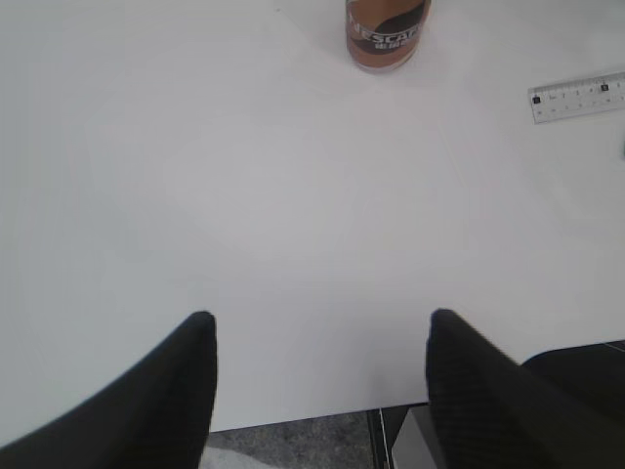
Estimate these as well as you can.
Determine the distance from the surface at x=217, y=308 to the surface at x=374, y=442. Measure in centimetres. Return JSON. -> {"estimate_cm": 80.5}
Determine the distance from the surface at x=210, y=259 to the surface at x=169, y=262. Measure in centimetres. Return JSON. -> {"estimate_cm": 3.4}
Determine the distance from the surface at x=587, y=199 to the surface at x=197, y=201. Measure in centimetres. Return JSON. -> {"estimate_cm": 30.6}
How far does the camera sit from the surface at x=210, y=259? Measure in centimetres. Return JSON. -> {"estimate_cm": 39.0}
What's the camera's distance to the surface at x=374, y=442? Measure in centimetres. Return JSON. -> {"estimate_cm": 104.7}
Is the separation between the surface at x=587, y=199 and the camera under 54 centimetres? Return JSON. -> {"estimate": true}
Quick one: depth of the surface at x=217, y=308? Measure in centimetres. Return JSON. -> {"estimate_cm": 38.7}
How far is the surface at x=169, y=262 from where the picture was taken? Measure in centimetres. Return JSON. -> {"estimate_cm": 39.2}
